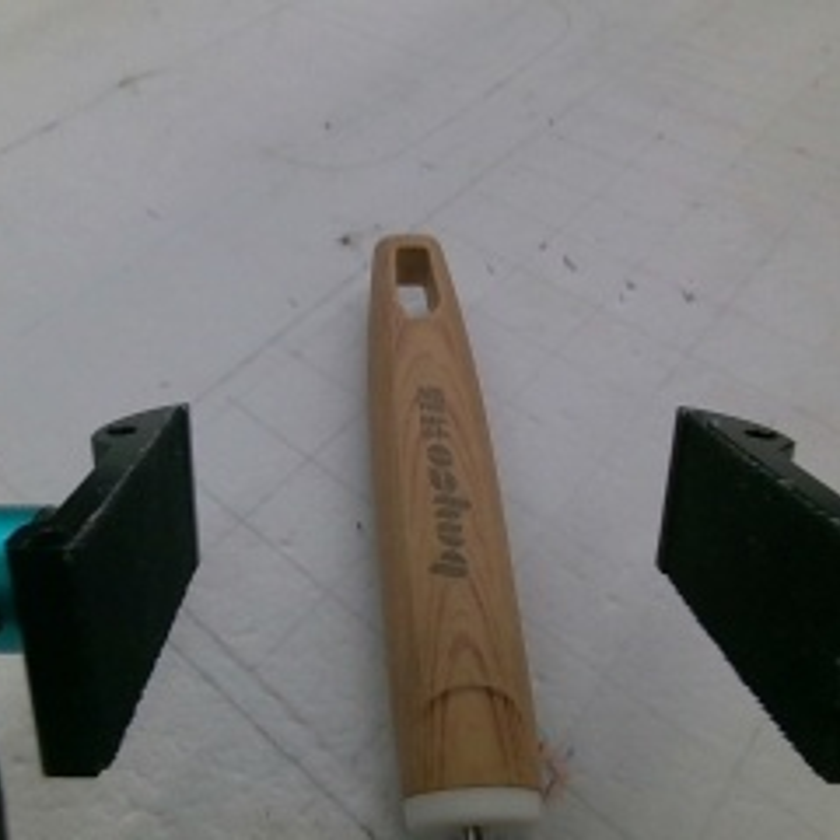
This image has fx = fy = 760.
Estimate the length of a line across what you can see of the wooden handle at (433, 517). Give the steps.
Real span ≈ 2.3 cm
Edge pixels: (378, 525), (503, 508)
Apparent span = √((503 - 378)² + (525 - 508)²) = 126 px
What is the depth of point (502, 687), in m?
0.116
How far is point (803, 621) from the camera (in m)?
0.076
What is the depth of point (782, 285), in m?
0.194
